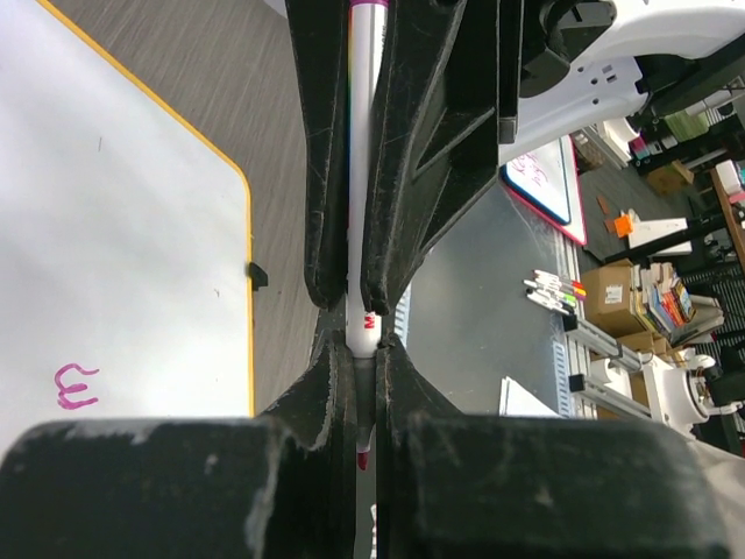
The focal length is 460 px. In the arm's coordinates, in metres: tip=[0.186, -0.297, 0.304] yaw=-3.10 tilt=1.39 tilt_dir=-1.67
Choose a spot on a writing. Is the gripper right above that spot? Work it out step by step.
Writing: at (68, 404)
Spot straight below the gripper: (144, 437)
Error right in the picture ≈ -0.064 m
Error up in the picture ≈ -0.001 m
Picture right, in the arm's axes = (cos(yaw), sin(yaw)) = (cos(-3.10), sin(-3.10)) = (-0.999, -0.042)
Picture up, in the arm's axes = (-sin(yaw), cos(yaw)) = (0.042, -0.999)
Move = error right · picture right + error up · picture up = -0.064 · (-0.999, -0.042) + (-0.001) · (0.042, -0.999) = (0.064, 0.004) m
Goal = tip + move = (0.186, -0.297) + (0.064, 0.004) = (0.250, -0.293) m
Length of the move = √(0.064² + 0.004²) = 0.064 m
Lined up (within 0.02 m)? 0.064 ≥ 0.02, so no
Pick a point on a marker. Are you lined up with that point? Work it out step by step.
Marker: at (361, 16)
Spot straight below the gripper: (144, 437)
Error right in the picture ≈ -0.039 m (measured parallel to the ground, though from here the point appears right of the landing spot)
Error up in the picture ≈ 0.066 m
Picture right, in the arm's axes = (cos(yaw), sin(yaw)) = (cos(-3.10), sin(-3.10)) = (-0.999, -0.042)
Picture up, in the arm's axes = (-sin(yaw), cos(yaw)) = (0.042, -0.999)
Move = error right · picture right + error up · picture up = -0.039 · (-0.999, -0.042) + 0.066 · (0.042, -0.999) = (0.042, -0.064) m
Goal = tip + move = (0.186, -0.297) + (0.042, -0.064) = (0.228, -0.361) m
Length of the move = √(0.042² + (-0.064)²) = 0.077 m
Lined up (within 0.02 m)? 0.077 ≥ 0.02, so no
